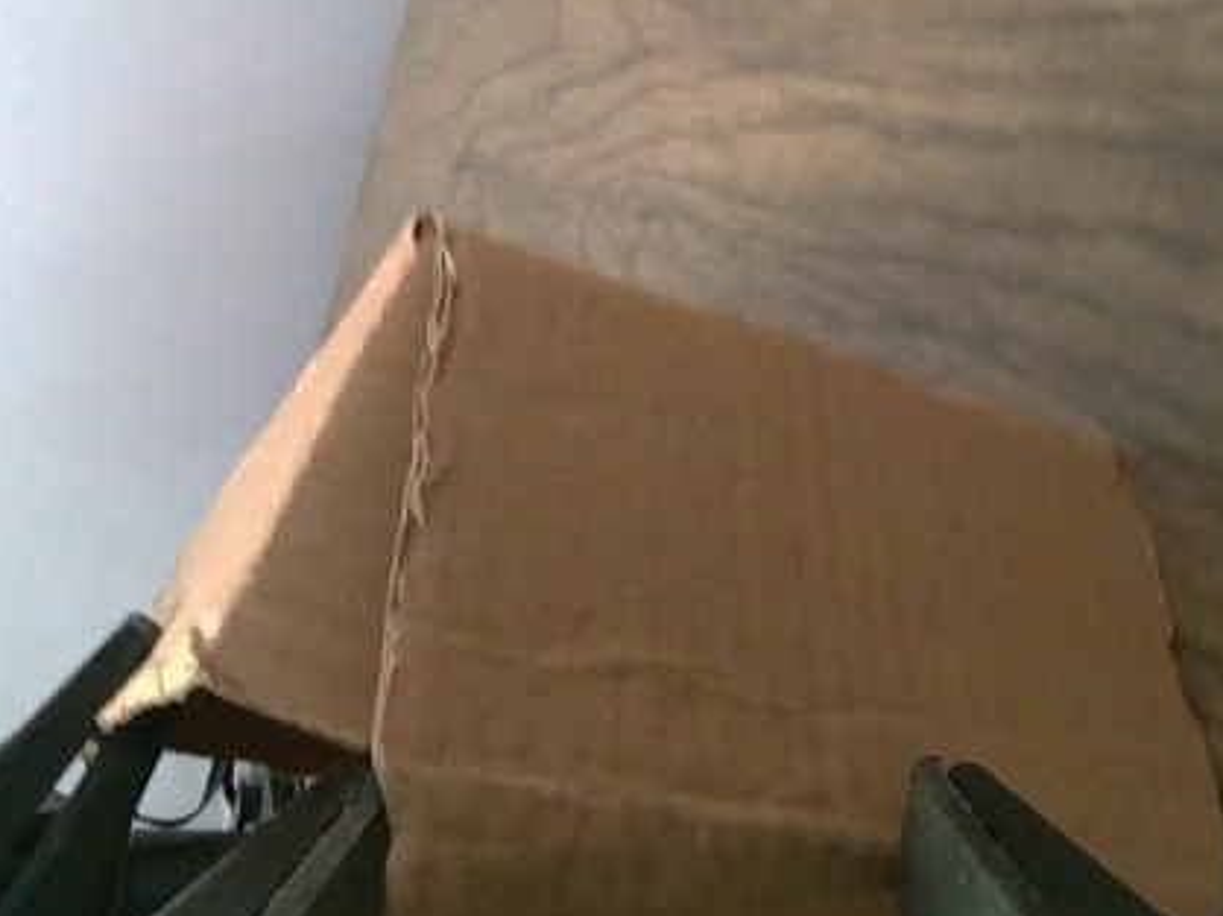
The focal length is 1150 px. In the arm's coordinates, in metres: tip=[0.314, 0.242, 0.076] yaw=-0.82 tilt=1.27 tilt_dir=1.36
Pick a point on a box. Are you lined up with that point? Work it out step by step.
Box: at (639, 575)
Going straight down, the gripper lands at: (1175, 862)
Error right in the image ≈ 0.004 m
Error up in the image ≈ 0.020 m
Image right, in the arm's axes = (cos(yaw), sin(yaw)) = (cos(-0.82), sin(-0.82)) = (0.682, -0.731)
Image up, in the arm's axes = (-sin(yaw), cos(yaw)) = (0.731, 0.682)
Move = error right · image right + error up · image up = 0.004 · (0.682, -0.731) + 0.020 · (0.731, 0.682) = (0.017, 0.011) m
Target = tip + move = (0.314, 0.242) + (0.017, 0.011) = (0.331, 0.253) m
Length of the move = √(0.017² + 0.011²) = 0.02025 m
Lined up (within 0.02 m)? 0.02025 ≥ 0.02, so no
